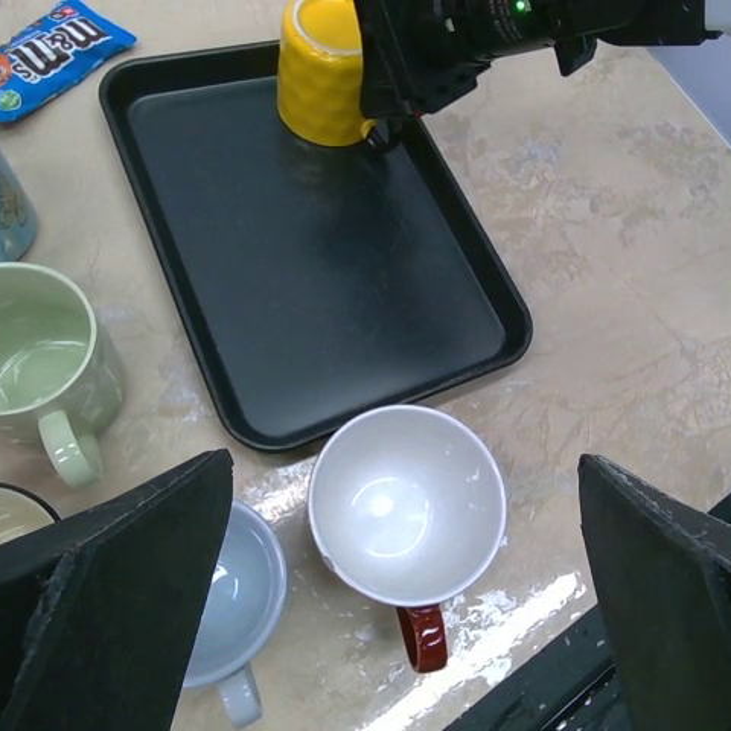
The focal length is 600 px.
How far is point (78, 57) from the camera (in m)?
0.465
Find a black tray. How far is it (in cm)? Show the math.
Position in the image: (320, 274)
Edge pixels: (164, 273), (445, 164)
Span in pixels = sqrt((445 - 164)^2 + (273 - 164)^2) = 301 px
Actual span: about 24.1 cm
Depth = focal length * actual span / span in pixels = 600 * 24.1 / 301 = 48.0 cm
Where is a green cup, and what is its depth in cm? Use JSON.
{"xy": [8, 343], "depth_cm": 35.9}
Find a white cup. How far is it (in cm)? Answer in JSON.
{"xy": [404, 503], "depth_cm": 40.2}
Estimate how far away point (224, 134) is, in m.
0.486
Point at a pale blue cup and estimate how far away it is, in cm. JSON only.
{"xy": [244, 587], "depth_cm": 33.3}
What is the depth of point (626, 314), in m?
0.515
